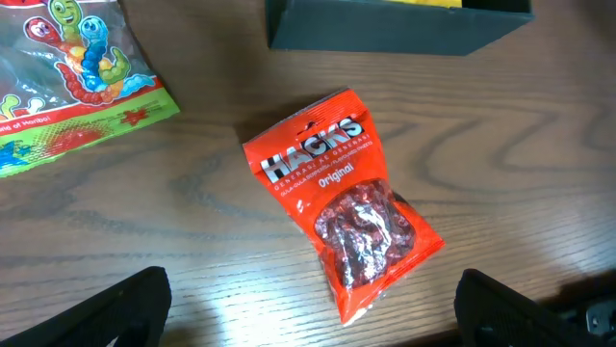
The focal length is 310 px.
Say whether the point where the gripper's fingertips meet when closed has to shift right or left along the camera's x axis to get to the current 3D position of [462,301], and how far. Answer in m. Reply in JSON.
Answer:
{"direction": "right", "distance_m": 0.046}

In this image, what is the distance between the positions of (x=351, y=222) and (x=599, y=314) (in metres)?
0.301

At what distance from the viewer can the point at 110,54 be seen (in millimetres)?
205

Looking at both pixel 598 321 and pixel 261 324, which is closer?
pixel 261 324

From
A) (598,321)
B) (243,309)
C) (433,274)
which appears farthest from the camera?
(598,321)

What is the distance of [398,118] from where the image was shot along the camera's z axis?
11.61 inches

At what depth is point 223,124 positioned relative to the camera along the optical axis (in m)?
0.248

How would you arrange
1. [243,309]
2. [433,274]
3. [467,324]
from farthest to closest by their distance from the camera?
1. [433,274]
2. [243,309]
3. [467,324]

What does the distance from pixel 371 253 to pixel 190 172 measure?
0.502 ft

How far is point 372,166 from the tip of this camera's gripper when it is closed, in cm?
16.6

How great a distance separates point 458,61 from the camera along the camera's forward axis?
12.51 inches

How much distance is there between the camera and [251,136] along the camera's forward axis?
255 mm

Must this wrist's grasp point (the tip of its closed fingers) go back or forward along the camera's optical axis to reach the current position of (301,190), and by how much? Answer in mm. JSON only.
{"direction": "forward", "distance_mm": 140}

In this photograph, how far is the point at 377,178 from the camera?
0.810 ft

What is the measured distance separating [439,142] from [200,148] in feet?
0.728

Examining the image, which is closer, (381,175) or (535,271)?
(381,175)

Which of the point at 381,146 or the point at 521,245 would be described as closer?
the point at 381,146

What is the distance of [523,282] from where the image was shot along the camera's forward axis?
1.087ft

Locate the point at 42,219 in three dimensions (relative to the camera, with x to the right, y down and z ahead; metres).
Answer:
(-0.183, 0.031, 0.211)

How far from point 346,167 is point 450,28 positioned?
0.140 m

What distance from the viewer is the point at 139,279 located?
0.083m

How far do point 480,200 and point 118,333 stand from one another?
330 mm

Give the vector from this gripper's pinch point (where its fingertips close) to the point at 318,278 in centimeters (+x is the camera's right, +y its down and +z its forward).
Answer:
(0.8, 5.5, 17.1)

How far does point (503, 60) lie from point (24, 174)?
44.0cm

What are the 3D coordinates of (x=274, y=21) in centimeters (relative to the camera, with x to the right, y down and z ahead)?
(-2.6, -11.3, 23.1)

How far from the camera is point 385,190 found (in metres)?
0.251

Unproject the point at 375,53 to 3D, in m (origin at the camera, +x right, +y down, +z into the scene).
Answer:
(0.061, -0.112, 0.290)
